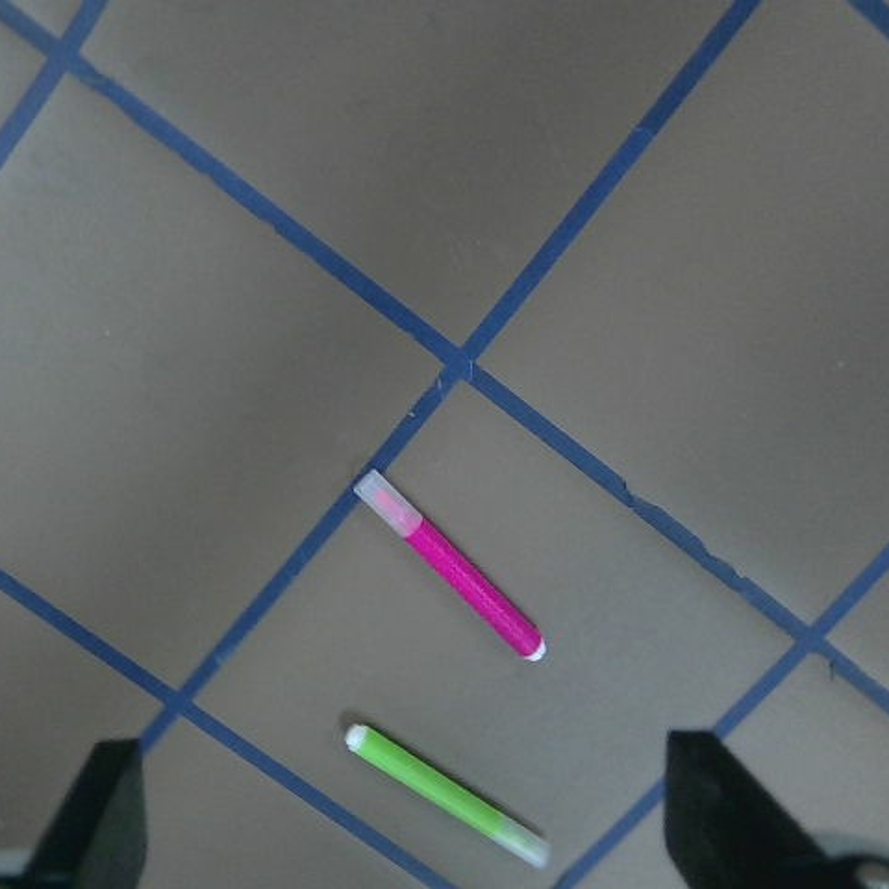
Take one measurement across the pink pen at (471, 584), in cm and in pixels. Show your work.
Real size ~ 13.5 cm
Opposite edges: (364, 478), (542, 654)
Apparent size = sqrt((542 - 364)**2 + (654 - 478)**2) = 250 px
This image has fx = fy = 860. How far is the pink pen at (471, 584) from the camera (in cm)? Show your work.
Distance from the camera = focal length * real size / apparent size = 860 * 13.5 / 250 = 46.4 cm
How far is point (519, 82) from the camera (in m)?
0.400
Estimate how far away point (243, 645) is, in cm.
46.7
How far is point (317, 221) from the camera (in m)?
0.416
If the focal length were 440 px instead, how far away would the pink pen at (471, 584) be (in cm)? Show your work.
Distance from the camera = focal length * real size / apparent size = 440 * 13.5 / 250 = 23.8 cm
